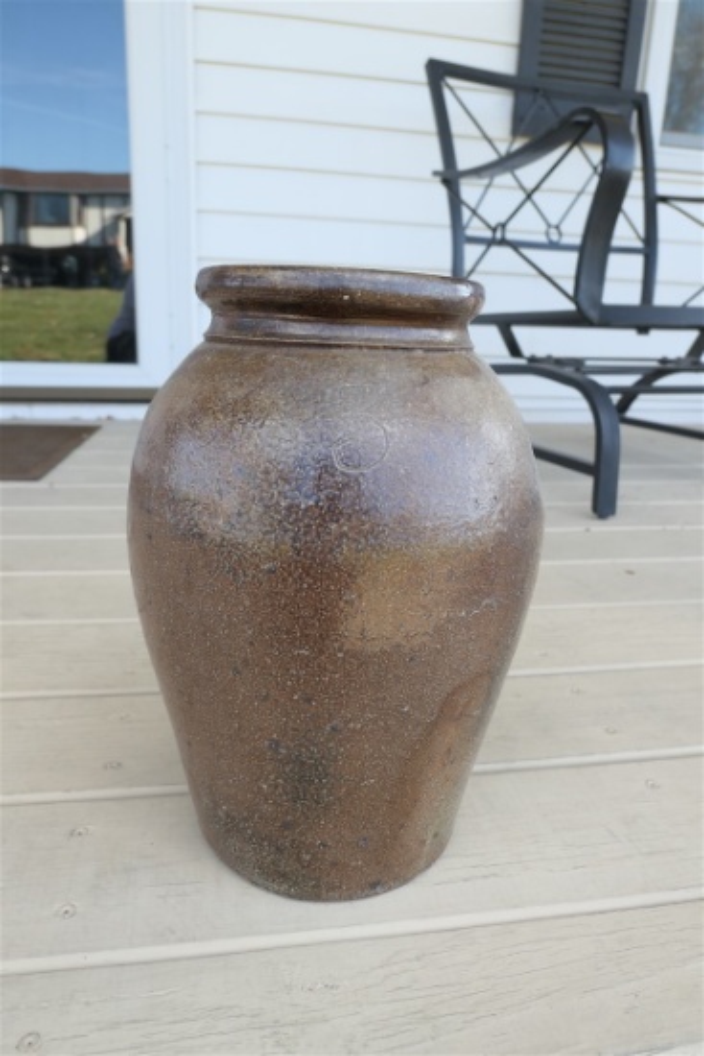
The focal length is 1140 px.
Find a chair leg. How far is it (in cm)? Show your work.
Position in the image: (601, 432)
Edges: (541, 363), (614, 511)
Span in pixels = √((614 - 541)² + (511 - 363)²) = 165 px
True span ≈ 30.4 cm
Distance = focal length × true span / span in pixels = 1140 × 30.4 / 165 = 210.0 cm
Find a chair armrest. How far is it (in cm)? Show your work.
Position in the image: (601, 198)
Edges: (559, 121), (597, 317)
Span in pixels = √((597 - 559)² + (317 - 121)²) = 200 px
True span ≈ 35.8 cm
Distance = focal length × true span / span in pixels = 1140 × 35.8 / 200 = 204.1 cm
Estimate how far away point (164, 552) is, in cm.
112.3
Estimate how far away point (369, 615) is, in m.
1.094
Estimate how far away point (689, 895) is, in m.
1.216
